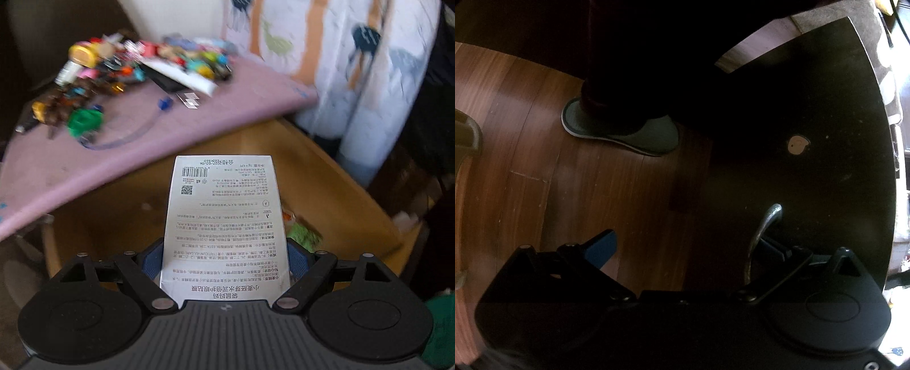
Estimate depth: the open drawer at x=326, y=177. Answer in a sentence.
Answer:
It's roughly 278 mm from the lens.
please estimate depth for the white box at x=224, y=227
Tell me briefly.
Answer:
Roughly 127 mm.
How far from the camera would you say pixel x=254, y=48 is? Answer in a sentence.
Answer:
That's 347 mm.
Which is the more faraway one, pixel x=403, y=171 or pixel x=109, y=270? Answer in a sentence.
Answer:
Pixel x=403, y=171 is deeper.
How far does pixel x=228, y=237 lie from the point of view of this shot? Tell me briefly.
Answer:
About 124 mm.
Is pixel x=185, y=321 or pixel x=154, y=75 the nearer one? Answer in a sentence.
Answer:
The nearer one is pixel x=185, y=321.
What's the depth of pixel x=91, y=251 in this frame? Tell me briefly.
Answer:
Close to 283 mm.
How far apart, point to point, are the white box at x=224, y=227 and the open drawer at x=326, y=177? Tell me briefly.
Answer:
Approximately 213 mm.
